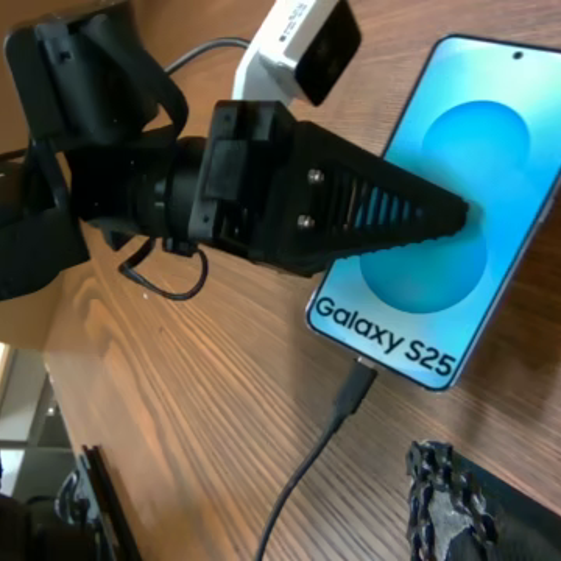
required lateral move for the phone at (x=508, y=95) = right
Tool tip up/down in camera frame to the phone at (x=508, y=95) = up
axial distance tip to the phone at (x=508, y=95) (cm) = 14.3
